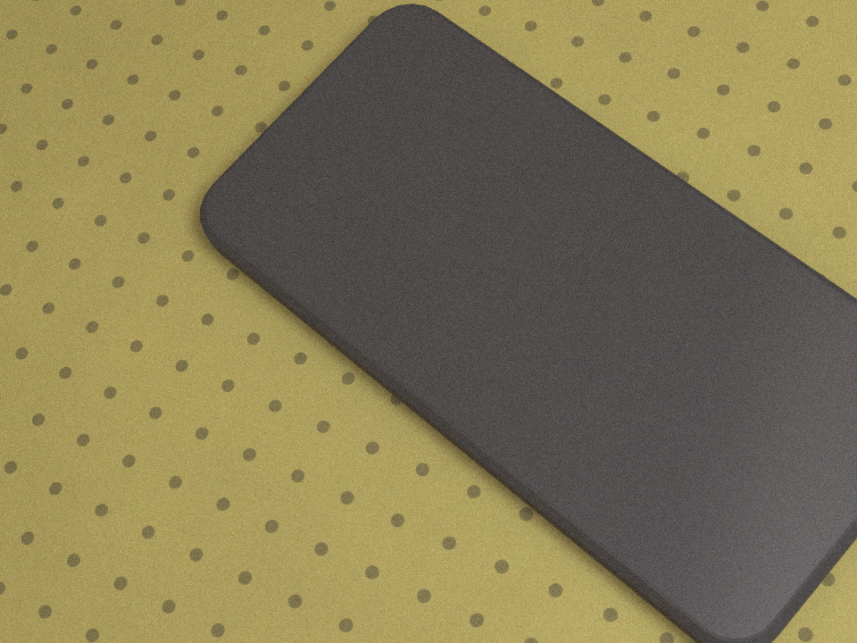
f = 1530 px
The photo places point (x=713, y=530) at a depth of 276 mm.
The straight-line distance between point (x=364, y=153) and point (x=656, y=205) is 61 mm.
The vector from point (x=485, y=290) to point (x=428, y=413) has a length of 27 mm.
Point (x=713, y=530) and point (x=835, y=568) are 24 mm apart.
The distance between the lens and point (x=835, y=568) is 278 mm.
